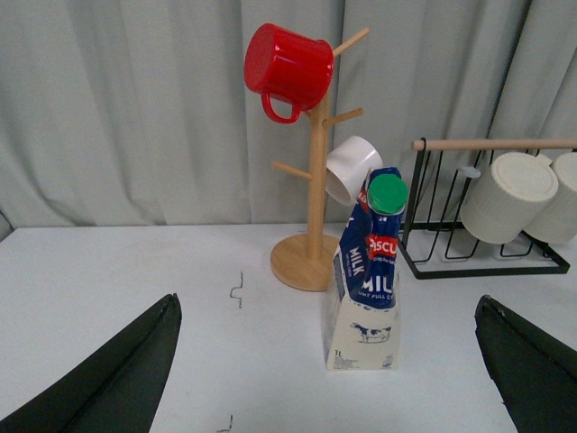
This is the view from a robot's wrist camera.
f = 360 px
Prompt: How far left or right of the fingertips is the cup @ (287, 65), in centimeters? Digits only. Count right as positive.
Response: -1.0

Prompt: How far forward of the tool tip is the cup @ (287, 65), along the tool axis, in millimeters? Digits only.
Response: 287

